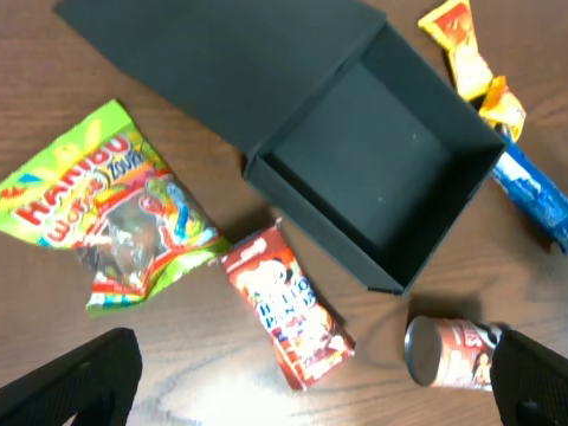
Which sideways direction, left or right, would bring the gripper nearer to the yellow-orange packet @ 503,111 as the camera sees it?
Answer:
Right.
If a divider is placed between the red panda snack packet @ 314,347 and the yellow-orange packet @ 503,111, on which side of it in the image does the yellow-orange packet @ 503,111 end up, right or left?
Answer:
Right.
